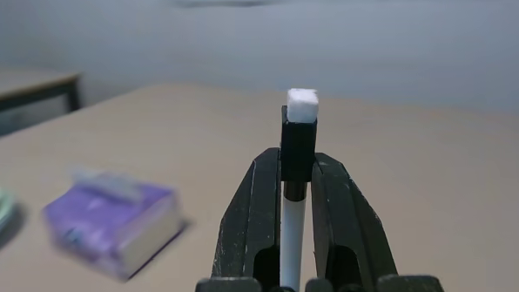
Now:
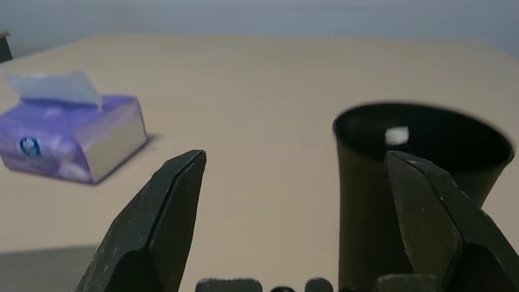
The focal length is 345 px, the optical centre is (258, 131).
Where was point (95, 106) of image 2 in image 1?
[136, 204]
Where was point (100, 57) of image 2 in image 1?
[156, 110]
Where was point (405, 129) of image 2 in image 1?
out of view
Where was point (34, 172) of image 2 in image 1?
[76, 257]
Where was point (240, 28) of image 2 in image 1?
[294, 77]
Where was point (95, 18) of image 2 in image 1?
[160, 59]
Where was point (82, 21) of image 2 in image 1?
[148, 60]
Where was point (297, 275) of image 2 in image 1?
out of view
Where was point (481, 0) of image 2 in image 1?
out of view
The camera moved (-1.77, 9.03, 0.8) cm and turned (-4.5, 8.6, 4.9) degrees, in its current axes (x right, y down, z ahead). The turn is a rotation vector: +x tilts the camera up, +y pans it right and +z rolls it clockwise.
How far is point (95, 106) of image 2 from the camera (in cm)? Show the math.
Match in image 1: (136, 204)
Lens distortion: small
Without the rotation = (136, 204) rotated by (4.5, -8.6, -4.9) degrees = (83, 193)
Parallax in y = 193 − 106 = 87 px
Pixels from centre = 193 − 131 = 62 px
Depth = (focal length × move down − pixels from centre × move ahead) ÷ parallax = (345 × 9.03 − 62 × 0.8) ÷ 87 = (3115.35 − 49.6) ÷ 87 = 3065.75 ÷ 87 = 35.2 cm
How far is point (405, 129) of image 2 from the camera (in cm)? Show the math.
Match in image 1: out of view, so can't triangulate
Depth ≈ 20.3 cm
